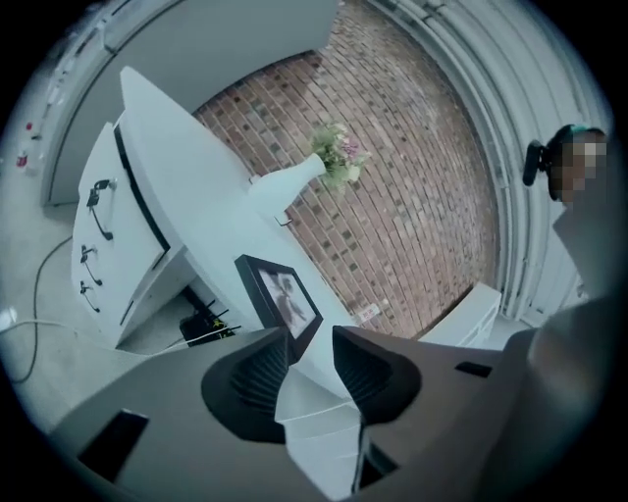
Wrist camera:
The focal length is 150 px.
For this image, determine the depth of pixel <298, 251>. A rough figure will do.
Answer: 60 cm.
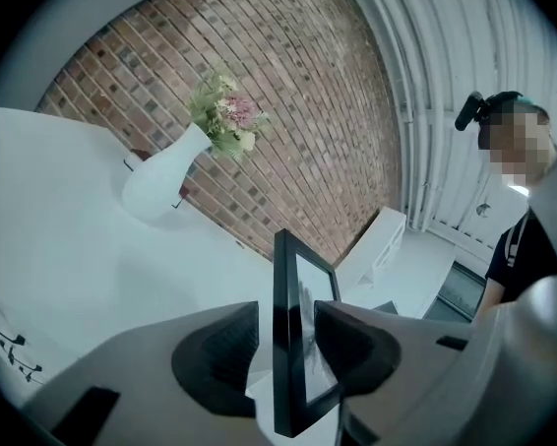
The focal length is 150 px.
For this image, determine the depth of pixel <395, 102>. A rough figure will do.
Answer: 96 cm.
